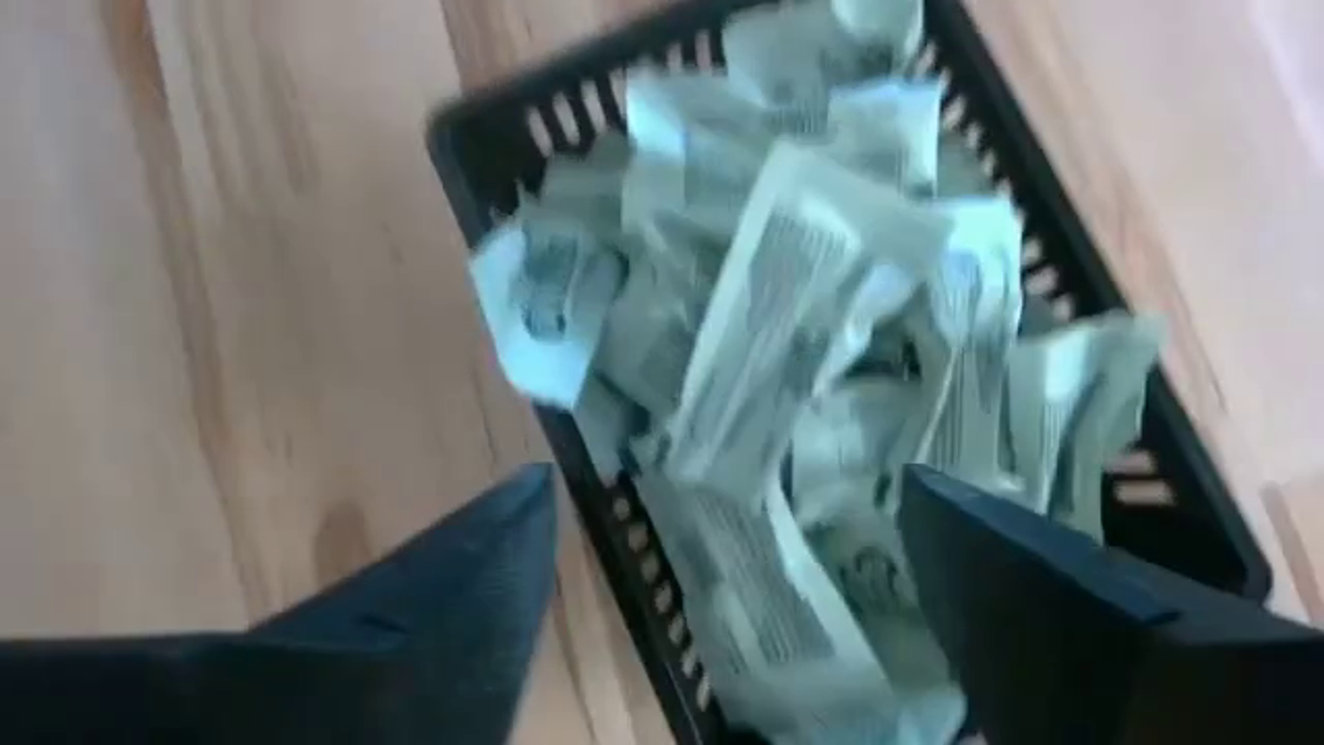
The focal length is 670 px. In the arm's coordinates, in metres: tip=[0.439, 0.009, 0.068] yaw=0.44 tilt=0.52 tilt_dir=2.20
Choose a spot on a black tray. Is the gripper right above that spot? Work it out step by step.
Black tray: pixel (1174, 520)
Going straight down, the gripper lands at: (736, 488)
Error right in the image ≈ 0.086 m
Error up in the image ≈ -0.006 m
Image right, in the arm's axes = (cos(yaw), sin(yaw)) = (cos(0.44), sin(0.44)) = (0.905, 0.426)
Image up, in the arm's axes = (-sin(yaw), cos(yaw)) = (-0.426, 0.905)
Move = error right × image right + error up × image up = 0.086 × (0.905, 0.426) + (-0.006) × (-0.426, 0.905) = (0.080, 0.031) m
Goal = tip + move = (0.439, 0.009) + (0.080, 0.031) = (0.519, 0.040) m
Length of the move = √(0.080² + 0.031²) = 0.086 m
Lined up (within 0.02 m)? 0.086 ≥ 0.02, so no
